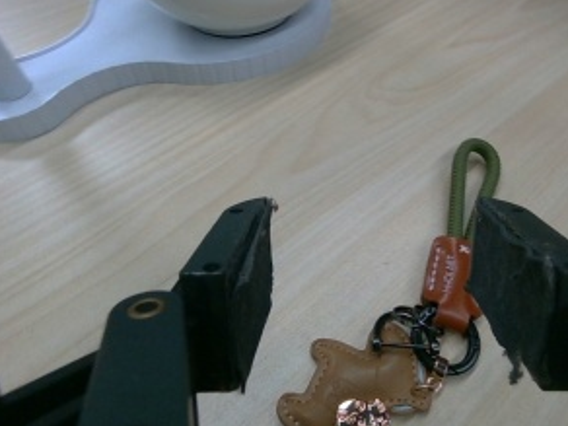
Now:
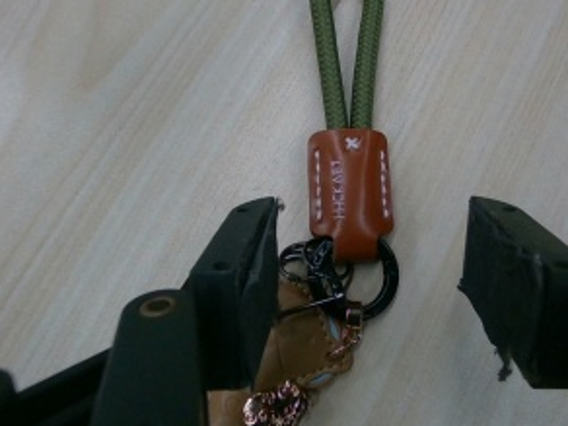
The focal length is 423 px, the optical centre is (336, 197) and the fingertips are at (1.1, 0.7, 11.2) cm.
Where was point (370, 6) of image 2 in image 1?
[490, 177]
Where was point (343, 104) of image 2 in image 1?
[462, 226]
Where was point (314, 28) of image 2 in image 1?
[451, 178]
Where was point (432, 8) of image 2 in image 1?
[531, 192]
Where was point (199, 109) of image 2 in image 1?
[361, 204]
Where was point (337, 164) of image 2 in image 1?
[451, 258]
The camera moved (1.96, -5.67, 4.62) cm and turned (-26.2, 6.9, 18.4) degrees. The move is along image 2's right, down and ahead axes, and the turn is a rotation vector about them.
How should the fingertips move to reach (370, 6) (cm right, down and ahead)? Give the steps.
In image 1: (490, 177)
Lens distortion: small
Corrected for the turn = (490, 177) rotated by (26.2, -6.9, -18.4) degrees = (405, -77)
Disparity in y = -77 − 6 = -83 px
Pixels from centre = -77 − 197 = -274 px
Depth = (focal length × move down − pixels from centre × move ahead) ÷ disparity = (423 × (-5.67) − (-274) × 4.62) ÷ (-83) = (-2398.41 − (-1265.88)) ÷ (-83) = -1132.53 ÷ (-83) = 13.6 cm
Right of the camera = (x − centre x) × depth ÷ focal length = (370 − 336) × 13.6 ÷ 423 = 1.1 cm
Down from the camera = (y − centre y) × depth ÷ focal length = (6 − 197) × 13.6 ÷ 423 = -6.1 cm
Offset = (right, down, depth) − fingertips = (1.1, -6.1, 13.6) − (1.1, 0.7, 11.2) = (0.0, -6.8, 2.4) cm
Between the fingers? no
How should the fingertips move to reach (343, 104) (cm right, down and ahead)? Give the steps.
In image 1: (462, 226)
Lens distortion: small
Corrected for the turn = (462, 226) rotated by (26.2, -6.9, -18.4) degrees = (388, -9)
Disparity in y = -9 − 104 = -113 px
Pixels from centre = -9 − 197 = -206 px
Depth = (focal length × move down − pixels from centre × move ahead) ÷ disparity = (423 × (-5.67) − (-206) × 4.62) ÷ (-113) = (-2398.41 − (-951.72)) ÷ (-113) = -1446.69 ÷ (-113) = 12.8 cm
Right of the camera = (x − centre x) × depth ÷ focal length = (343 − 336) × 12.8 ÷ 423 = 0.2 cm
Down from the camera = (y − centre y) × depth ÷ focal length = (104 − 197) × 12.8 ÷ 423 = -2.8 cm
Offset = (right, down, depth) − fingertips = (0.2, -2.8, 12.8) − (1.1, 0.7, 11.2) = (-0.9, -3.5, 1.6) cm
Between the fingers? no
